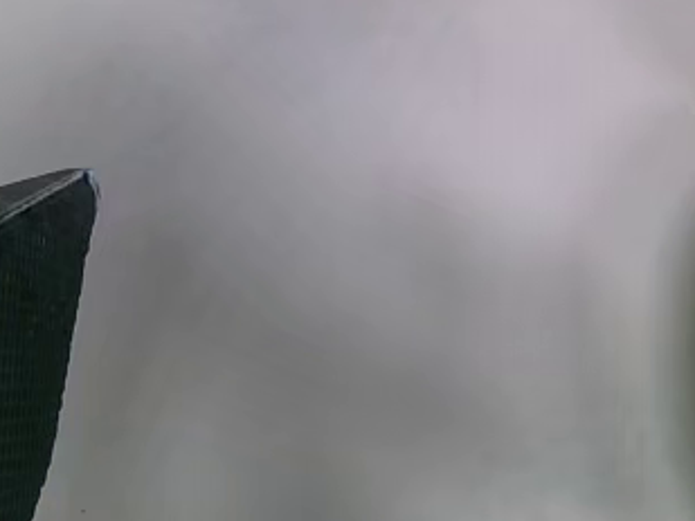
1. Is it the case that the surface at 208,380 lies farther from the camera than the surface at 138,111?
No
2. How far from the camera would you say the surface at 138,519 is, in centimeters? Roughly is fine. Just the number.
14
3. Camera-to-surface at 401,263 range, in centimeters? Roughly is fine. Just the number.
18
